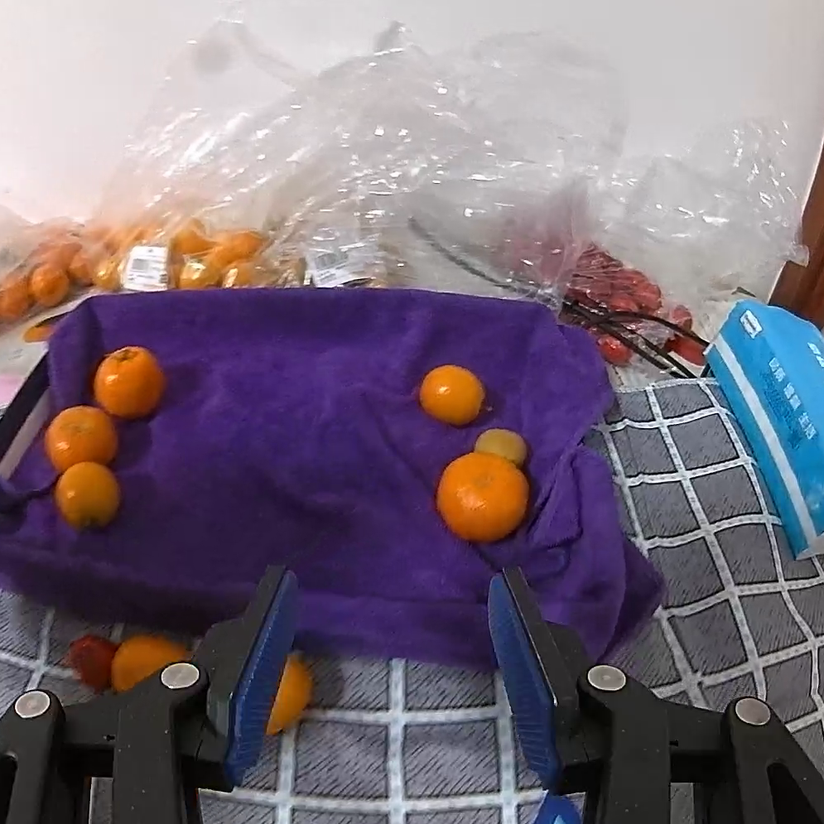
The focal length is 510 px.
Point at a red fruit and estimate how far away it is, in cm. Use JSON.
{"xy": [91, 654], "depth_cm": 17.3}
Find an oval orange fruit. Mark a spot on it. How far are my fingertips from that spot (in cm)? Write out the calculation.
Where the fingertips would meet: pixel (397, 591), depth ≈ 12.9 cm
Oval orange fruit: pixel (482, 498), depth ≈ 21.7 cm
Ahead = object depth - fingertip depth = 21.7 - 12.9 = 8.8 cm
Right of the fingertips ≈ 3.7 cm
Down from the fingertips ≈ -1.6 cm
Total distance = √(ahead² + right² + down²) = √(8.8² + 3.7² + (-1.6)²) = 9.7 cm
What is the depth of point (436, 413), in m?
0.27
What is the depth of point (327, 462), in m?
0.26
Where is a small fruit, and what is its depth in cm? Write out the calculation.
Location: (450, 389)
Edge pixels: (422, 382), (482, 406)
Size in pixels = √((482 - 422)² + (406 - 382)²) = 65 px
Real size ≈ 3.3 cm
Depth = focal length · real size / size in pixels = 510 · 3.3 / 65 = 25.9 cm
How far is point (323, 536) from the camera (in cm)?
23.1
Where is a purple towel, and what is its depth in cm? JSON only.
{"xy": [289, 445], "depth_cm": 26.3}
